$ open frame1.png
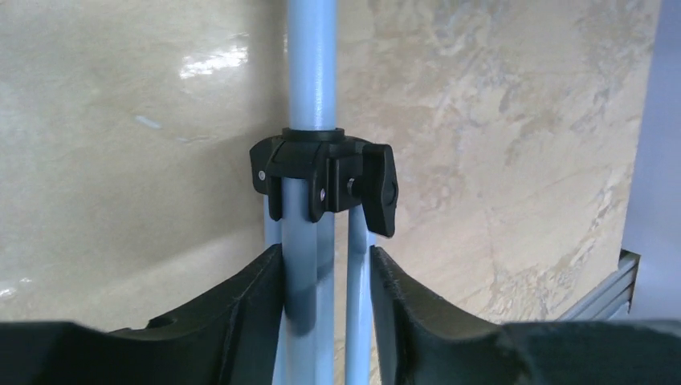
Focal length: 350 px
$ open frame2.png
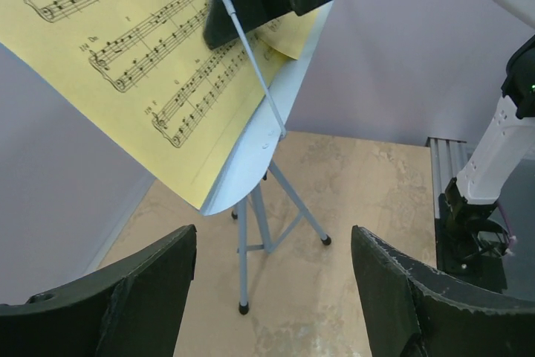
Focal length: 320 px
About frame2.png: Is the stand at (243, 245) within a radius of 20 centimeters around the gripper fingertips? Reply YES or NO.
NO
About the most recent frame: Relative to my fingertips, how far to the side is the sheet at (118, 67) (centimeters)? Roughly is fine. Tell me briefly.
Looks like 9 centimeters left.
